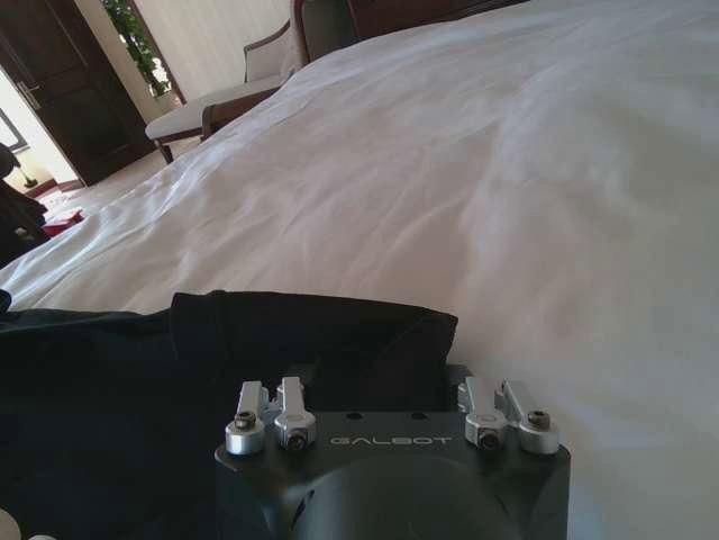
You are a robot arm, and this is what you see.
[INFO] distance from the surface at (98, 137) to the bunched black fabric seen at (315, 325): 4970 mm.
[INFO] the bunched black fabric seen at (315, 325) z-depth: 213 mm.
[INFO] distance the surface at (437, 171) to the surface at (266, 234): 159 mm.
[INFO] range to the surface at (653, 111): 320 mm.
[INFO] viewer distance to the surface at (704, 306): 188 mm.
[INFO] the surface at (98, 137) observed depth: 4289 mm.
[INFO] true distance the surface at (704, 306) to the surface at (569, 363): 63 mm.
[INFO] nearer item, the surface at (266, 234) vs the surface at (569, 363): The surface at (569, 363).
